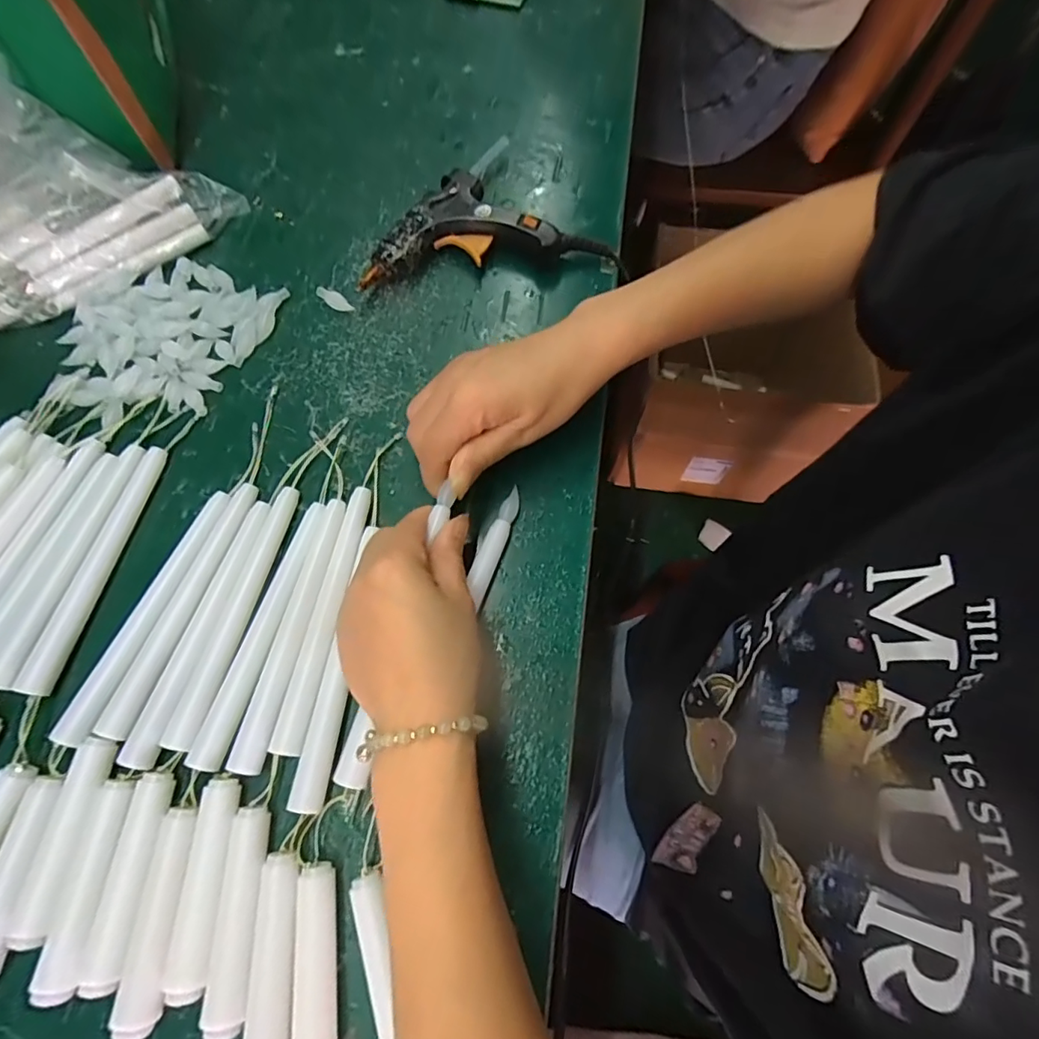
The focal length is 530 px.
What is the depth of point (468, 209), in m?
0.377
